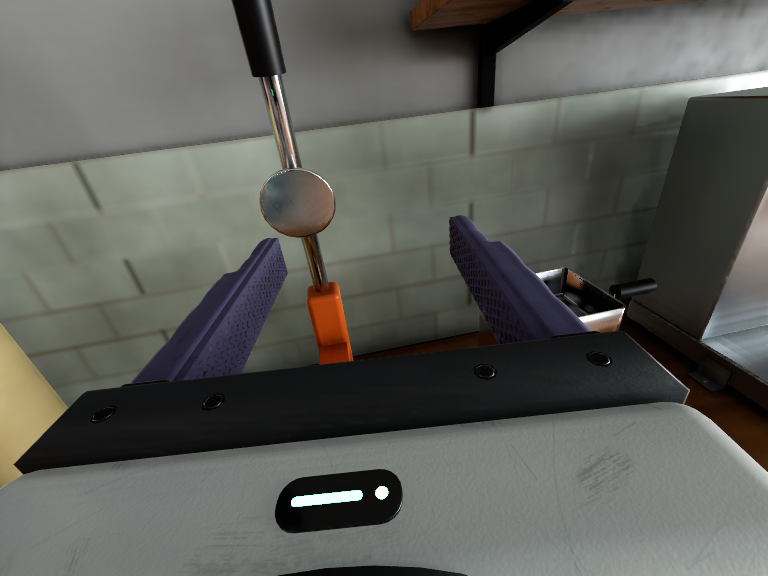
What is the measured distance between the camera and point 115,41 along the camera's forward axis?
0.442 metres

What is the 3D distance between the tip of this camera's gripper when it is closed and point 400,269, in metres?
0.460

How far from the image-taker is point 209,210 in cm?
55.2

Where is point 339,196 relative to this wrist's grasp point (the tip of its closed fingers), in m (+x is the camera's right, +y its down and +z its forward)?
(-0.065, -0.129, 0.372)

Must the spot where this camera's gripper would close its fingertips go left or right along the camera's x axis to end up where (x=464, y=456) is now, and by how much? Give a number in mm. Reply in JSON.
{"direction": "right", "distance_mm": 24}

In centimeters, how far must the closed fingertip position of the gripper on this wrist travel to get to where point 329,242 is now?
41.9

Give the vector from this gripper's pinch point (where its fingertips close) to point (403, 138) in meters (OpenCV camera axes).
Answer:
(0.042, -0.217, 0.347)

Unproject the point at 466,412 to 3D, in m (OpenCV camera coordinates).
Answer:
(0.015, 0.023, 0.064)

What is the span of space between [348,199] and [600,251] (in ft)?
1.797

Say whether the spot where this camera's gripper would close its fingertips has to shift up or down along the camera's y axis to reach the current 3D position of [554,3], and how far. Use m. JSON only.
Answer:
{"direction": "up", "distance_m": 0.271}

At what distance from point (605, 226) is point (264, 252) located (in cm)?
74.2

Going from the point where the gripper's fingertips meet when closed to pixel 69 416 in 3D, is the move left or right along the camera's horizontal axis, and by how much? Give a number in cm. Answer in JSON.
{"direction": "left", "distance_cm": 5.8}

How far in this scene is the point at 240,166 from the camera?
0.530 metres

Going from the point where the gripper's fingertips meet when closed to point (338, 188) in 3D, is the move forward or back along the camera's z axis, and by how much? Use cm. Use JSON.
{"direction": "forward", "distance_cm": 36.5}

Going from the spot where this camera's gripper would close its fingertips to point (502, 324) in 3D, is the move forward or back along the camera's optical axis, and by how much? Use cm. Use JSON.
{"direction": "back", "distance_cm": 8.2}

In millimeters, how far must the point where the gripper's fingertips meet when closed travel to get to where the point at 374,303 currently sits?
486

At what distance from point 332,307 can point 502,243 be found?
315 mm

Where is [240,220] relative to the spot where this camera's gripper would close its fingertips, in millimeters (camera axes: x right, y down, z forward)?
(-228, -87, 361)

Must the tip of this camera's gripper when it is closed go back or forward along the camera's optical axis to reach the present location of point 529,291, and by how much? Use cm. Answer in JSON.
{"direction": "back", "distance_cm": 8.9}

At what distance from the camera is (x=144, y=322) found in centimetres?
62.1
